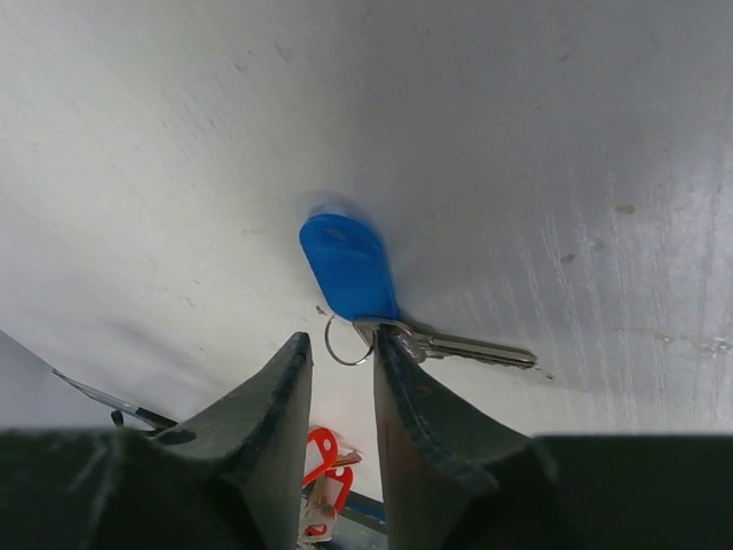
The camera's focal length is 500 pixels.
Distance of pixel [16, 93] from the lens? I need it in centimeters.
13.8 cm
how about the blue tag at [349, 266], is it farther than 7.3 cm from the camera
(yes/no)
yes
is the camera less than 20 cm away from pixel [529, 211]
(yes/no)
yes
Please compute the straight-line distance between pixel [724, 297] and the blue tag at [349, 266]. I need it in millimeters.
77 mm
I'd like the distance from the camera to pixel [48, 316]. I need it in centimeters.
37.8 cm
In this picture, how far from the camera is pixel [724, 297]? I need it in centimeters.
8.7 cm
